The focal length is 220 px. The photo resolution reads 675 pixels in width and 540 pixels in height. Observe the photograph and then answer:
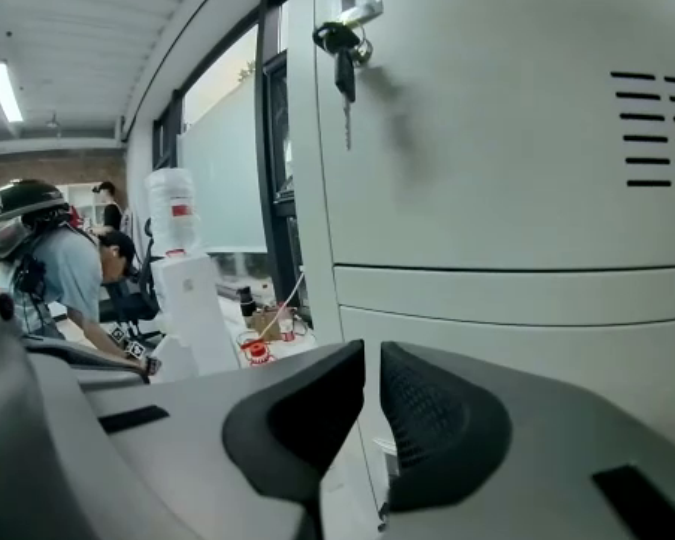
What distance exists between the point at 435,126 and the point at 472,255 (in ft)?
0.249

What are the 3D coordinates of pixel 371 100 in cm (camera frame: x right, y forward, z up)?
(1.9, 11.5, 10.5)

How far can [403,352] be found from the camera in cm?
10.0

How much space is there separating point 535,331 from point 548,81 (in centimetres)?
13.7

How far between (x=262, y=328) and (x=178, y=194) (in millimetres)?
912

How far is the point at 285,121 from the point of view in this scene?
1196 millimetres

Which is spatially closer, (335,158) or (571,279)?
(571,279)

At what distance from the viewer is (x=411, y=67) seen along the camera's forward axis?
9.4 cm

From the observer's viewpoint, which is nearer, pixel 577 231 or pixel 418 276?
pixel 577 231

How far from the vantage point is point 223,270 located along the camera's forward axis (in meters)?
2.058

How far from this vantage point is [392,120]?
112 mm

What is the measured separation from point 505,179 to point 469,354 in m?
0.107

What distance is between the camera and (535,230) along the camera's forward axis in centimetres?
8.8

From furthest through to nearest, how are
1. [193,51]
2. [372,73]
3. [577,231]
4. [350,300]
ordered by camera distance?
[193,51]
[350,300]
[372,73]
[577,231]

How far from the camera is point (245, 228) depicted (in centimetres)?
162.1

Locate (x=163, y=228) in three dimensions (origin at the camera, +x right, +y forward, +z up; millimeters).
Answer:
(-1018, 1160, 197)

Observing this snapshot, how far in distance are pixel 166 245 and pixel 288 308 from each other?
80.5cm

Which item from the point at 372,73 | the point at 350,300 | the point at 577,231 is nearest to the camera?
the point at 577,231

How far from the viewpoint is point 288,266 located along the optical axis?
1.474m

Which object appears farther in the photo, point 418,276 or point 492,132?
point 418,276

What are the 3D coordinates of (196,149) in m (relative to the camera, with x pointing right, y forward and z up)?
(-1.444, 1.893, 1.122)

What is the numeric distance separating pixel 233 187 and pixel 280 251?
0.688m

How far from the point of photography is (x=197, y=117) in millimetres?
1790
